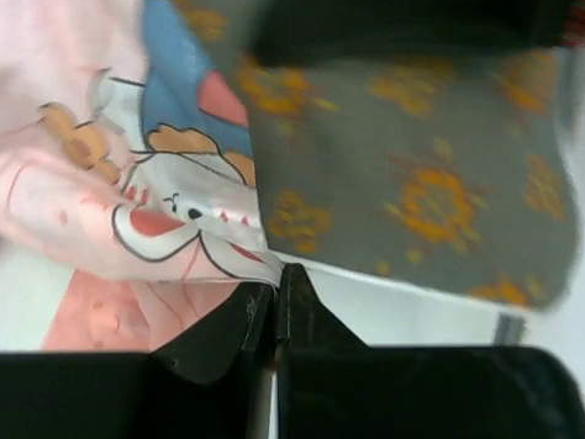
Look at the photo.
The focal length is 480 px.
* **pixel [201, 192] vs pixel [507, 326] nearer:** Pixel [201, 192]
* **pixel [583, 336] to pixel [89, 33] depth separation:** 9.1 inches
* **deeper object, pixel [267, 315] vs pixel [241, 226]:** Pixel [241, 226]
